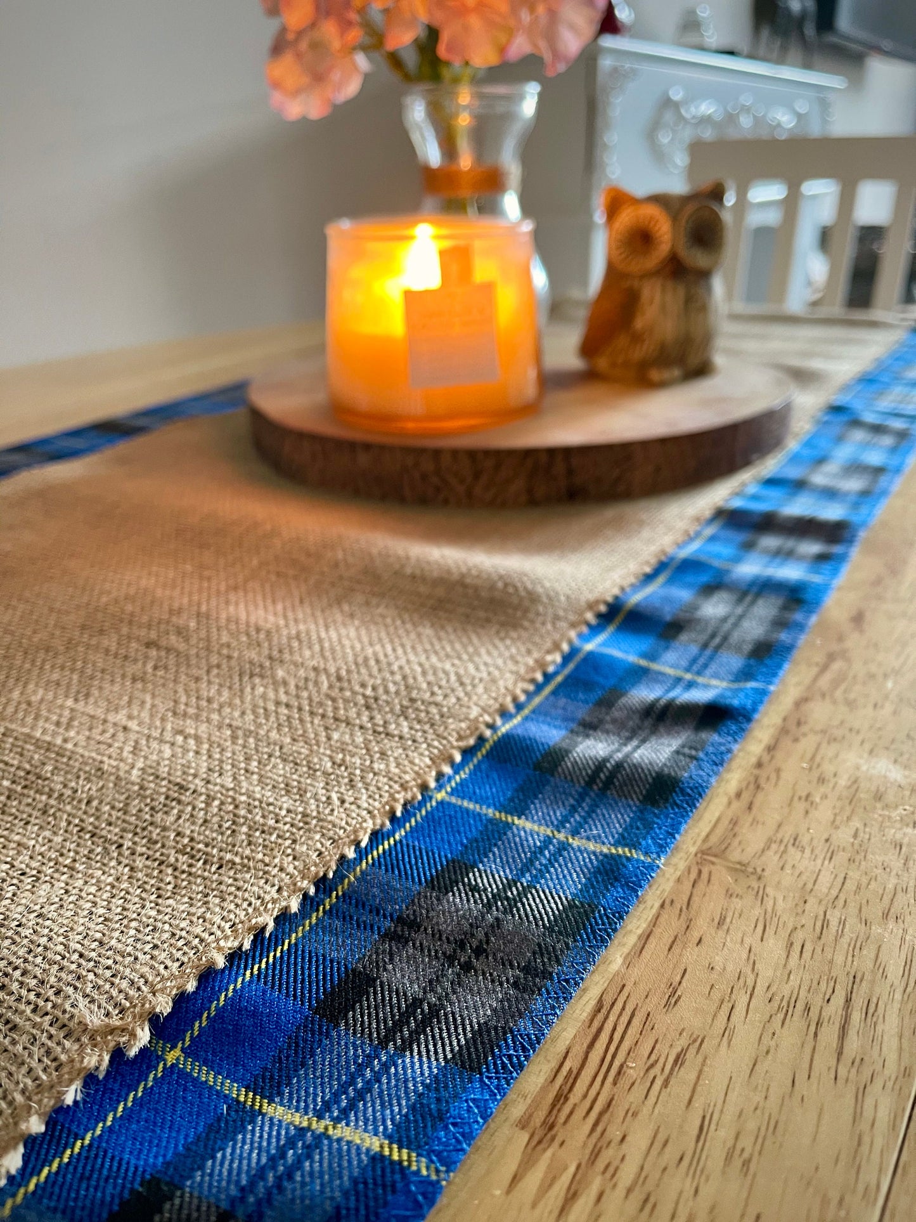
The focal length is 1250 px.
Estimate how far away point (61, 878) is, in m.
0.368
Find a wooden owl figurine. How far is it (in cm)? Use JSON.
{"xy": [657, 287], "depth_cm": 63.3}
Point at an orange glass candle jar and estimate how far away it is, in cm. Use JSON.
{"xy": [432, 324], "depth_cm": 56.0}
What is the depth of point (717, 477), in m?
0.609
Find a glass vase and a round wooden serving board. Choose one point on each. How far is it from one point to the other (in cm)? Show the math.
Glass vase: pixel (475, 154), depth: about 65.8 cm
Round wooden serving board: pixel (537, 444), depth: about 56.4 cm
Gap across the image: about 16.7 cm
Depth gap = 65.8 - 56.4 = 9.4 cm
Total distance = sqrt(gap across the image^2 + depth gap^2) = sqrt(16.7^2 + 9.4^2) = 19.2 cm
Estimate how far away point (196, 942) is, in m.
0.351
